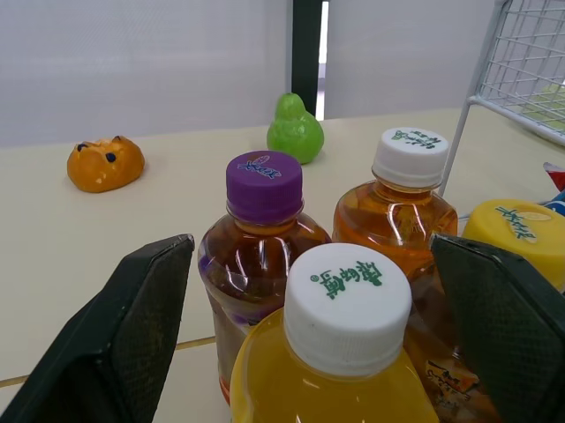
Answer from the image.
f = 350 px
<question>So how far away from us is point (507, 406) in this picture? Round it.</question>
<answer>7 cm</answer>
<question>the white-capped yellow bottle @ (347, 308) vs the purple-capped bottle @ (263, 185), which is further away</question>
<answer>the purple-capped bottle</answer>
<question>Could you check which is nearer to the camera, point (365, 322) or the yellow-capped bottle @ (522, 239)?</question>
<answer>point (365, 322)</answer>
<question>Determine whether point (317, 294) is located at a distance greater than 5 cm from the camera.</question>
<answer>yep</answer>
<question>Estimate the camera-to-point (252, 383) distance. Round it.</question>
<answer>9 cm</answer>
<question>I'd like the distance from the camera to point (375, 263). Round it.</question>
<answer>8 cm</answer>
